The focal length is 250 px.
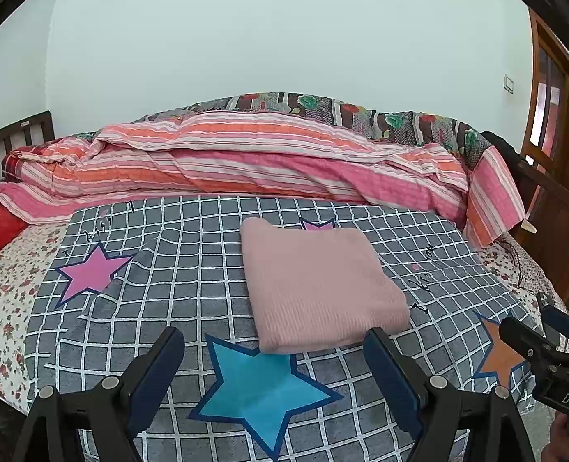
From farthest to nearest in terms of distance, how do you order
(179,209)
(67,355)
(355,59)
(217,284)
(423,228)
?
(355,59) > (423,228) > (179,209) > (217,284) > (67,355)

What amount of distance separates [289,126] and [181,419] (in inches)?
24.93

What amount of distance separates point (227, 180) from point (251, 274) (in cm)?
31.9

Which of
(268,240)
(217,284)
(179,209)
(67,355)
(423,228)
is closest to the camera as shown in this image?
(67,355)

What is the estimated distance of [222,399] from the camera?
228 millimetres

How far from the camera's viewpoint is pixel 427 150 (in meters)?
0.655

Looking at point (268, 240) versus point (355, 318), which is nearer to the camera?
point (355, 318)

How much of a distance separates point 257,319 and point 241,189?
0.400 m

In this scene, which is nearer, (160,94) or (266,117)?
(266,117)

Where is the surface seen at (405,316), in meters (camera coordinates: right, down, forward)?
(0.152, 0.102, 0.276)

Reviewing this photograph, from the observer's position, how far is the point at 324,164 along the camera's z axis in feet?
1.949

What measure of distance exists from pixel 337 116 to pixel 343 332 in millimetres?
631

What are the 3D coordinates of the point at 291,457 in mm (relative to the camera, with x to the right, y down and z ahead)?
(12, 243, 192)

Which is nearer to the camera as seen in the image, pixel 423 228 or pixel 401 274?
pixel 401 274

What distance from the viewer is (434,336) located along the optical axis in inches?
11.97

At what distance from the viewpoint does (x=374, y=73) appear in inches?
26.96

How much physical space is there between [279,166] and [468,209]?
0.564 metres

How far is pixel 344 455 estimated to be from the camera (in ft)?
0.639

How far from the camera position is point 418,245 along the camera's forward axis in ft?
1.748

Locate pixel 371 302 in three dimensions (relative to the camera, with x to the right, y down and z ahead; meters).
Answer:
(0.110, 0.087, 0.295)

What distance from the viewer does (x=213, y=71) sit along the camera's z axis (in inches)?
26.97

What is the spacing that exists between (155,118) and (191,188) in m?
0.316

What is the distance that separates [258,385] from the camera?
24.4 cm
